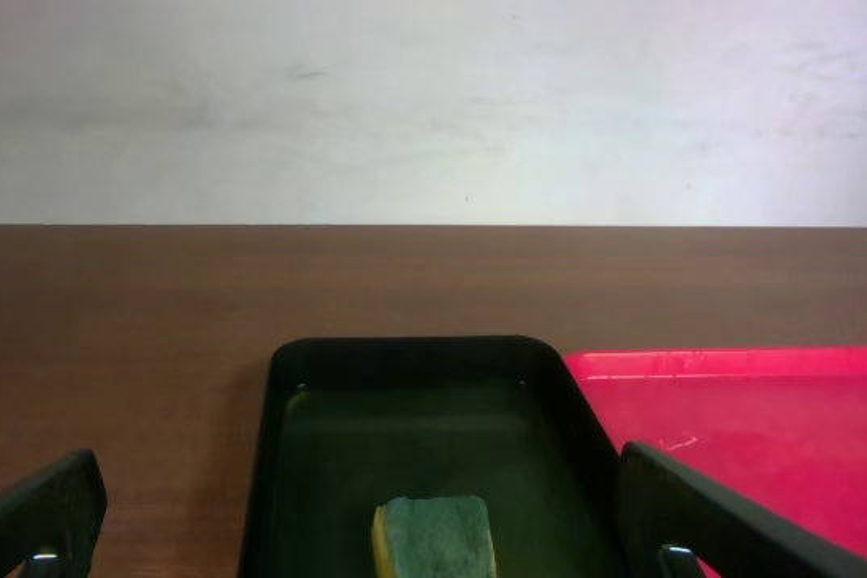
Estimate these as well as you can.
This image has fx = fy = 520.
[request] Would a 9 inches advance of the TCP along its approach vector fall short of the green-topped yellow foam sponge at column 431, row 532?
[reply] No
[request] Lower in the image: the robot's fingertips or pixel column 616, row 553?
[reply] Pixel column 616, row 553 is lower in the image.
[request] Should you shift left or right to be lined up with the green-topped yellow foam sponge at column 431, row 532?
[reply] Right, that's it.
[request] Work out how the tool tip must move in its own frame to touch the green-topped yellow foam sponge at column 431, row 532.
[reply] Shift 1.2 inches to the right, 5.2 inches down and 3.7 inches forward.
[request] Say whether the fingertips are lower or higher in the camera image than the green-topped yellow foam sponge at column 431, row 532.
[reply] In the camera image, the fingertips appear higher than the green-topped yellow foam sponge at column 431, row 532.
